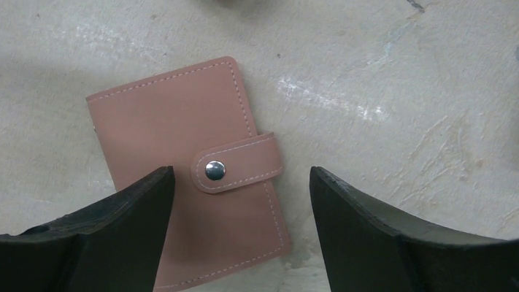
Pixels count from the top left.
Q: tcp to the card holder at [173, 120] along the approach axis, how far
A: About 0.025 m.
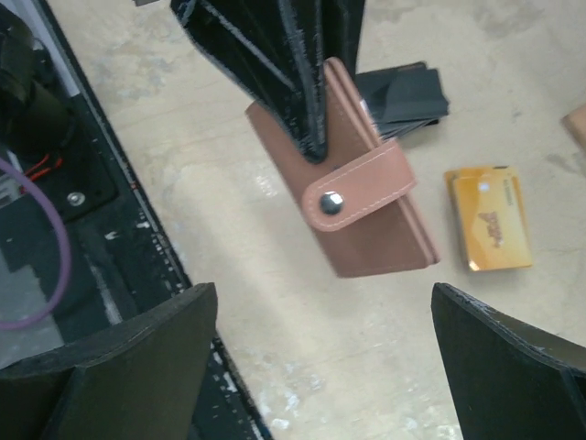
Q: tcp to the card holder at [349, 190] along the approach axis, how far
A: About 0.033 m.
